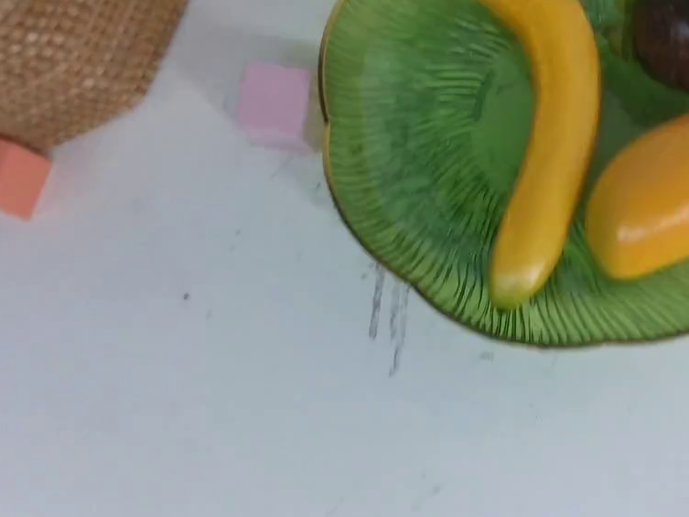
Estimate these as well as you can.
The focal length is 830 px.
Query: How far back from the lens is point column 97, row 332, in centimeters? Round it.
Result: 46
Query: Where along the depth axis is point column 418, row 303, counting from the camera, in centimeters? Round it.
Result: 42
Query: Looking at this photo, what's the depth of point column 274, row 511, in centimeters? Round it.
Result: 42
Query: Given 21 cm, is point column 355, row 323 nearer the camera than that?
Result: No
Query: What depth would a depth sensor at the camera report for point column 467, row 417, in centimeters? Round it.
Result: 40
Query: How far is it from point column 355, row 323 over to point column 274, row 511, in centimeters? Round it.
Result: 10
Query: What's the straight distance from point column 418, row 303 over to point column 567, row 434, in centimeters? Round it.
Result: 10
